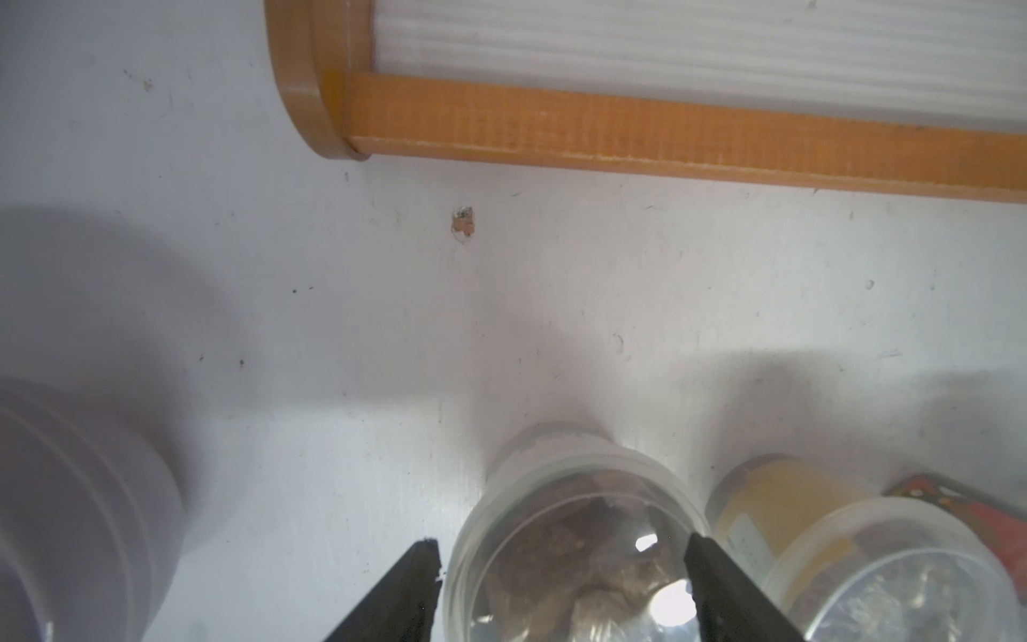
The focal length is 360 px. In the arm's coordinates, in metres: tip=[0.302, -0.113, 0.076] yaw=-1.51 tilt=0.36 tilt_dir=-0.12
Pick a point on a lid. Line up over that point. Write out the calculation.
Lid: pixel (889, 573)
Going straight down, the gripper lands at: (535, 452)
Offset right in the image ≈ 0.104 m
Offset up in the image ≈ -0.015 m
Image right, in the arm's axes = (cos(yaw), sin(yaw)) = (cos(-1.51), sin(-1.51)) = (0.061, -0.998)
Image up, in the arm's axes = (-sin(yaw), cos(yaw)) = (0.998, 0.061)
Move = offset right × image right + offset up × image up = 0.104 × (0.061, -0.998) + (-0.015) × (0.998, 0.061) = (-0.009, -0.105) m
New position = tip + move = (0.302, -0.113) + (-0.009, -0.105) = (0.293, -0.218) m
Distance to move = √((-0.009)² + (-0.105)²) = 0.105 m
Lined up to begin with (within 0.02 m)? 0.105 ≥ 0.02, so no
